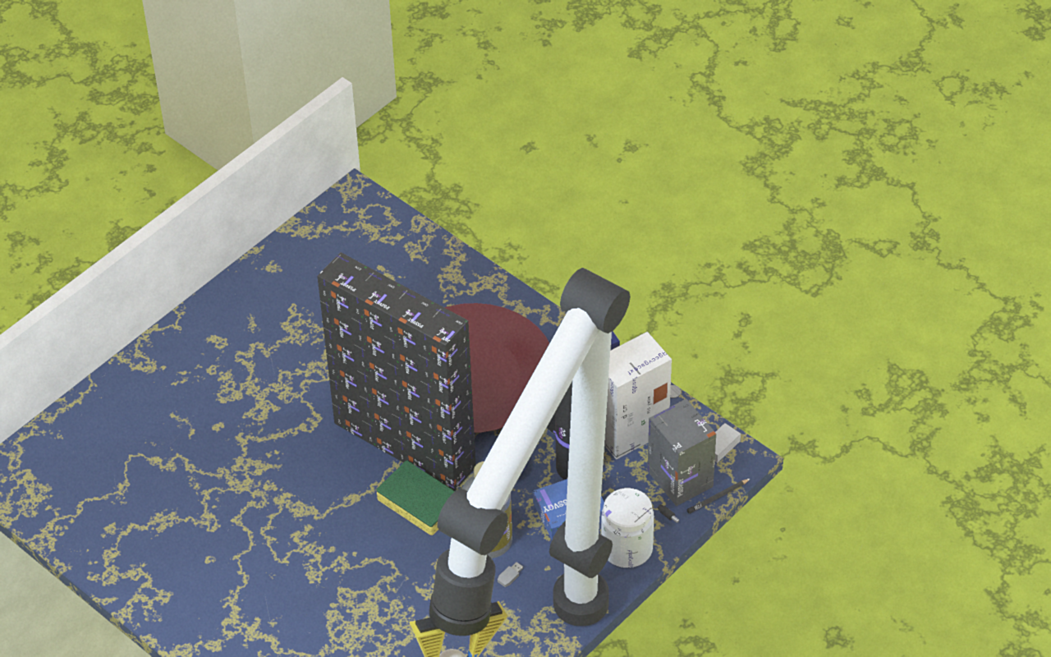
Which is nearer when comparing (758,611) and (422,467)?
(422,467)

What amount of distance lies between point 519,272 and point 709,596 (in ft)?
2.674

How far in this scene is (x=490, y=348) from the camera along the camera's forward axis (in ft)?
12.796

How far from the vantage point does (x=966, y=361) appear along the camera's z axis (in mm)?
4924

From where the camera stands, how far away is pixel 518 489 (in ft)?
12.271

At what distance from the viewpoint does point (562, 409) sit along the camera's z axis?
3.639 metres

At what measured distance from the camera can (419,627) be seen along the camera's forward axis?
323.6 centimetres

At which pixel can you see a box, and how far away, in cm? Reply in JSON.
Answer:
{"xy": [398, 369], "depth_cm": 360.8}

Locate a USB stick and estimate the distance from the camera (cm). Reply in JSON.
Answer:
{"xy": [510, 575], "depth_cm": 363.8}

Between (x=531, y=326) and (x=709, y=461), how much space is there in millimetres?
379

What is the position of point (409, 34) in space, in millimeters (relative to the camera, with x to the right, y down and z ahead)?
(-239, -606, 5506)

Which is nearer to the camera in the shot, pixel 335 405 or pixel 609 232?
pixel 335 405

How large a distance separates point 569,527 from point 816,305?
1.659m

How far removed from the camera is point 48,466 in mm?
3781

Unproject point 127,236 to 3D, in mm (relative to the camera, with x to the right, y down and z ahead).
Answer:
(-767, -177, 5159)

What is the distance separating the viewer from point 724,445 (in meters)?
3.762

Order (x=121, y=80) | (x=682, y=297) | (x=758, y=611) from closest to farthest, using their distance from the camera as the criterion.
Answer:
(x=758, y=611)
(x=682, y=297)
(x=121, y=80)

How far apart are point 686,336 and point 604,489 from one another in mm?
1268

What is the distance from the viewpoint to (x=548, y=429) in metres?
3.801
